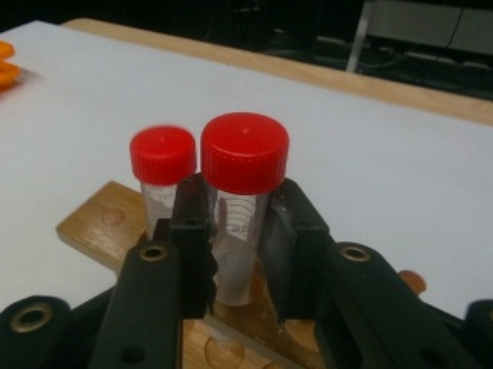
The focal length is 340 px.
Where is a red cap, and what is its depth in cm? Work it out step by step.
Position in the image: (244, 136)
Edge pixels: (202, 153), (287, 153)
Apparent size = 287 - 202 = 85 px
Physical size: about 1.7 cm
Depth = focal length * physical size / apparent size = 340 * 1.7 / 85 = 6.8 cm
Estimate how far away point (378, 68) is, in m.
1.76
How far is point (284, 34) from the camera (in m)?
2.13
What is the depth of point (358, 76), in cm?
45.1
